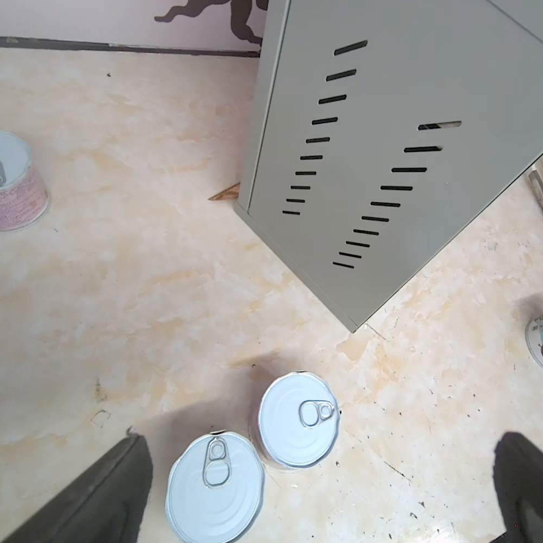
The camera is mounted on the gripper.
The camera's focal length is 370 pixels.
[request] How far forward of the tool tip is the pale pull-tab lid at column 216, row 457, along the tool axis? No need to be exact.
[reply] 13 centimeters.
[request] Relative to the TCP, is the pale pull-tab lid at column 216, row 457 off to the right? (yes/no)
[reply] No.
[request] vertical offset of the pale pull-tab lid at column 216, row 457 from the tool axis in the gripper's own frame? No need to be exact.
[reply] 18 centimeters down.
